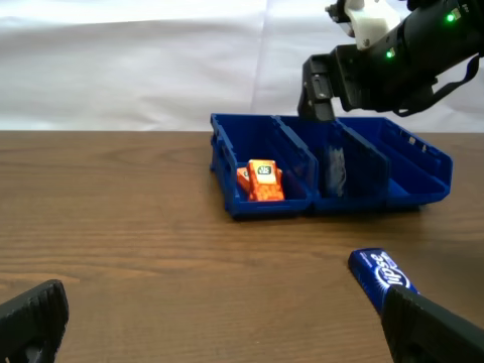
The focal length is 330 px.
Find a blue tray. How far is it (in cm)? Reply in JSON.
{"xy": [398, 169], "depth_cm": 50.0}
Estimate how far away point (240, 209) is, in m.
0.379
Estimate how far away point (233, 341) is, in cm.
26.9
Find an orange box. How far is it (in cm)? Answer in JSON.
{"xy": [266, 190], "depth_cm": 40.2}
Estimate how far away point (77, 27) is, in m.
0.502
